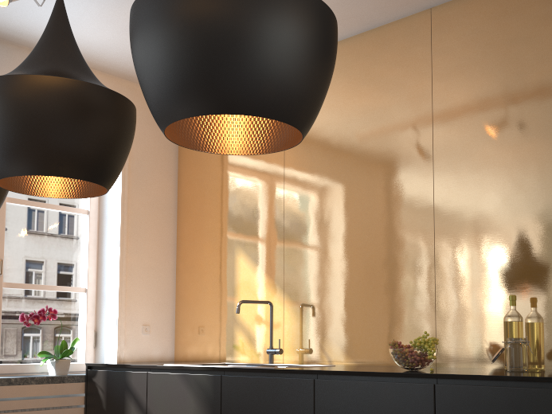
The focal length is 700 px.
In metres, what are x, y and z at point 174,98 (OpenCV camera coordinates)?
(-0.18, -0.19, 1.31)

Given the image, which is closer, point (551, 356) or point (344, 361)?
point (551, 356)

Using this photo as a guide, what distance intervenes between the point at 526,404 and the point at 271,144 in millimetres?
1492

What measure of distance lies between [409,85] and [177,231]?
2074 mm

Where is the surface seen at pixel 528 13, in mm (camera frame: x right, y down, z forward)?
(1214, -924, 3426)

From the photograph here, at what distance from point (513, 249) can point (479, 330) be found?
1.39ft

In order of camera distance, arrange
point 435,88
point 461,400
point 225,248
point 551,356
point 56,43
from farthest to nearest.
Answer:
point 225,248, point 435,88, point 551,356, point 461,400, point 56,43

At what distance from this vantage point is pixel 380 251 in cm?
382

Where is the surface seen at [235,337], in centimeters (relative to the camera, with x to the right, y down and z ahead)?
(-26, 85, 453)

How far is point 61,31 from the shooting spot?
6.39 ft

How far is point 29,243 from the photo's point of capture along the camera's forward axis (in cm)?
5043

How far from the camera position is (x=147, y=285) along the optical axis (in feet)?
16.0

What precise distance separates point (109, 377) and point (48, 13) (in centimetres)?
208

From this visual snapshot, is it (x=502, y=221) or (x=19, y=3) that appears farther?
(x=19, y=3)

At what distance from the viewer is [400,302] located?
12.1 ft

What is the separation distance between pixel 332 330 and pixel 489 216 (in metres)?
1.13

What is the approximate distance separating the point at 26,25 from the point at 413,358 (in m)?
2.86

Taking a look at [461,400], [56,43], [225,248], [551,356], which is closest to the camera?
[56,43]

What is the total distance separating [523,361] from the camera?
286 cm

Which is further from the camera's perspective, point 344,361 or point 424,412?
point 344,361

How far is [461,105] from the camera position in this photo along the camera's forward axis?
361 centimetres

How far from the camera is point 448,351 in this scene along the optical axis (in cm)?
343

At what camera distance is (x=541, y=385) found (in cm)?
240
